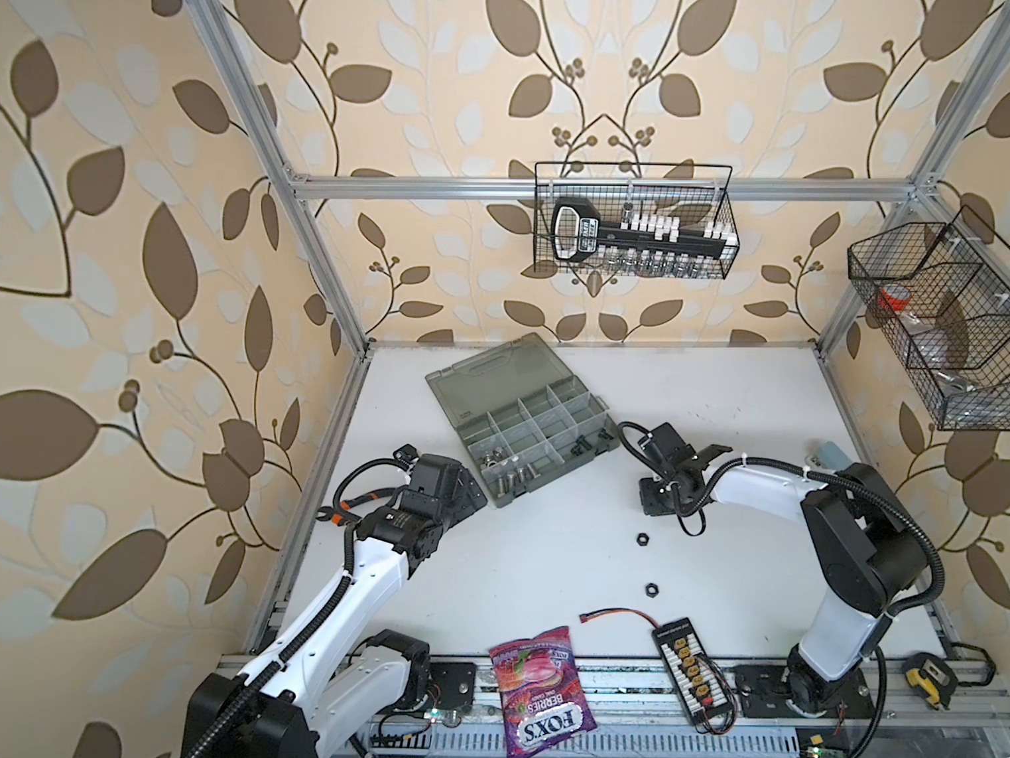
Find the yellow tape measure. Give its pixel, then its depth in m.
(920, 671), 0.745 m
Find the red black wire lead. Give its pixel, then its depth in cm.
(583, 616), 82.4 cm
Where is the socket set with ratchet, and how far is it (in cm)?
(629, 244), 85.0 cm
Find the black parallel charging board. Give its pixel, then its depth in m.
(698, 687), 0.736 m
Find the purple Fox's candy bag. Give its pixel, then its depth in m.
(545, 702), 0.719 m
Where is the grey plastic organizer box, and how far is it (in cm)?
(521, 416), 108.2 cm
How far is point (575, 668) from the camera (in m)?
0.771
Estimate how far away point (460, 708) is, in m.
0.732
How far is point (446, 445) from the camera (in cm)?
103.8
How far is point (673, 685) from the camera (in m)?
0.761
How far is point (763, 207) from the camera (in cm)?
98.0
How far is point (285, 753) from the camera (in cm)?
38.7
